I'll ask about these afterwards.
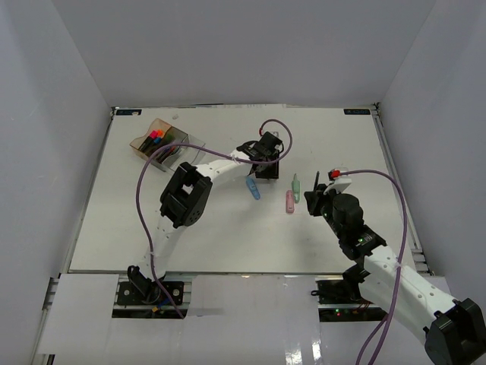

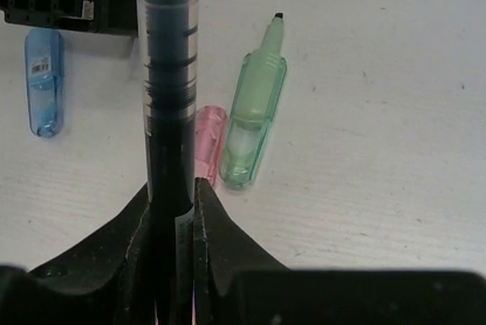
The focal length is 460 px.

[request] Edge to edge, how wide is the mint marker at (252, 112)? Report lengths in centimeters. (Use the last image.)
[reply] The mint marker at (252, 112) has a width of 2.6 cm.
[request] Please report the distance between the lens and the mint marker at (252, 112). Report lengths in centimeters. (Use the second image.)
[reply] The distance between the lens and the mint marker at (252, 112) is 27.0 cm.
